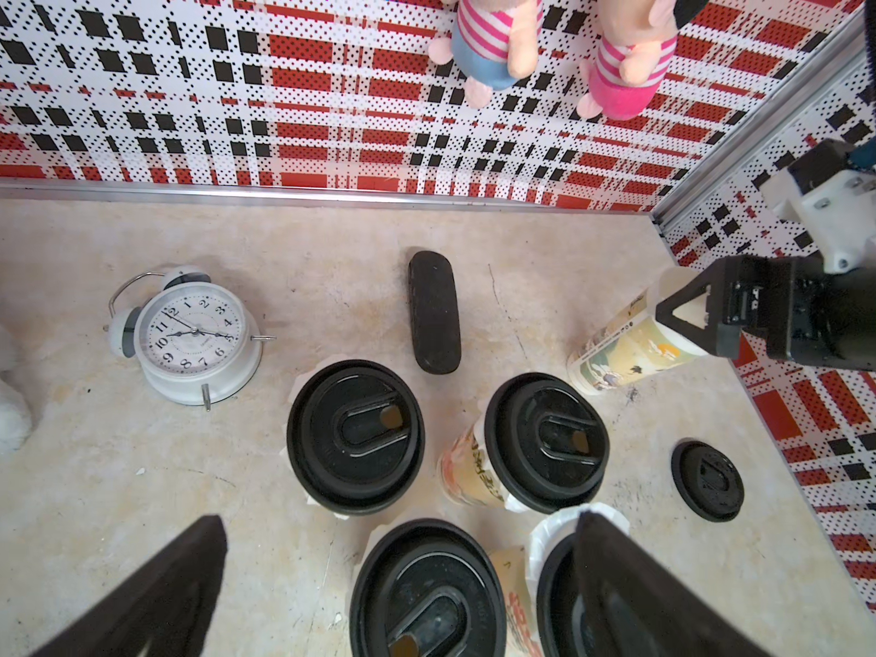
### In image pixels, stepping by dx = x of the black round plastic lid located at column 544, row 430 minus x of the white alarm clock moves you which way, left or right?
Right

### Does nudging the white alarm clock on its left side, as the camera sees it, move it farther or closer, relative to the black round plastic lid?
Closer

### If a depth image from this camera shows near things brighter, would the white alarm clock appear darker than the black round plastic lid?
Yes

